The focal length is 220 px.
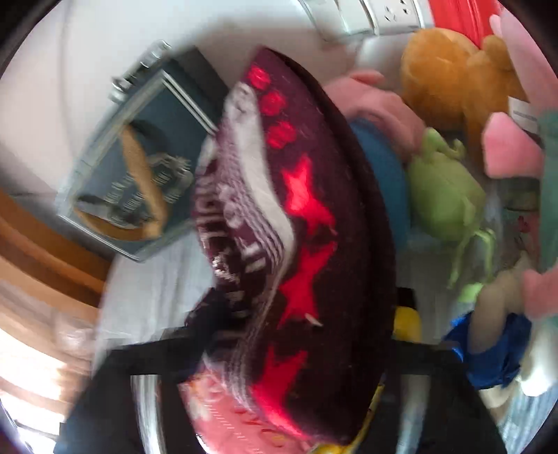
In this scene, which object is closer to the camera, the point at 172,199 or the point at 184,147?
the point at 184,147

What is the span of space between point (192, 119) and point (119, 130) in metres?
0.066

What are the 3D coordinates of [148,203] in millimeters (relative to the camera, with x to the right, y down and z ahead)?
(-131, -33, 186)

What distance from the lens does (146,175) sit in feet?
0.517

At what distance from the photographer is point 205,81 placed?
4.90 inches

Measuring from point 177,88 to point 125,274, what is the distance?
0.335 metres

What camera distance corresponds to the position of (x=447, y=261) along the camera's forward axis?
0.120m

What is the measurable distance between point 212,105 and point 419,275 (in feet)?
0.644

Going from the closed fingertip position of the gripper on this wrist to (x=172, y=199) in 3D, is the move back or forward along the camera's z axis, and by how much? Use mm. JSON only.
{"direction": "forward", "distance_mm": 73}

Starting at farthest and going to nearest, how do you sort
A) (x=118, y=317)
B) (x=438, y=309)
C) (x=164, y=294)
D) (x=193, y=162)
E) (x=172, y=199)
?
(x=118, y=317), (x=164, y=294), (x=172, y=199), (x=193, y=162), (x=438, y=309)

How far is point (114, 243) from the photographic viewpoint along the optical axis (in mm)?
253

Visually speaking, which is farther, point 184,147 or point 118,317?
point 118,317

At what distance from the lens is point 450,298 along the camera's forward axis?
10.8cm

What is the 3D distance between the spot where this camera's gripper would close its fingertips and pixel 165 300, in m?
0.178

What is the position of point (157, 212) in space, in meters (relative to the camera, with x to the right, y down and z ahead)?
(-0.126, -0.025, 0.197)

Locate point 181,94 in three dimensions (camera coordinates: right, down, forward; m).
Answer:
(-0.071, -0.103, 0.119)

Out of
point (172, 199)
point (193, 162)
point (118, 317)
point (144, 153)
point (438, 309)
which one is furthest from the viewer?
point (118, 317)

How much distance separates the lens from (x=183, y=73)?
107 mm

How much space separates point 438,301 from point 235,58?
30.1 centimetres

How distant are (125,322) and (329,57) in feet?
1.536

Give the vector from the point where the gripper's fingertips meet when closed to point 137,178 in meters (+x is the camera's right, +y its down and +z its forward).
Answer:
(-0.127, -0.086, 0.027)

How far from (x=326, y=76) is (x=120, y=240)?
358 mm

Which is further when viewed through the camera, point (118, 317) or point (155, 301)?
point (118, 317)

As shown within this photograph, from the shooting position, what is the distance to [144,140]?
0.140 meters

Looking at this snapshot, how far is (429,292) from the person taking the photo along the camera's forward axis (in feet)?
0.387

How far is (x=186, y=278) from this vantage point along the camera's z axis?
231 millimetres

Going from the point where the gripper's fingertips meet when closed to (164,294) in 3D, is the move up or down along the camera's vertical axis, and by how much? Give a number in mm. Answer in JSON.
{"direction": "down", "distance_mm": 38}
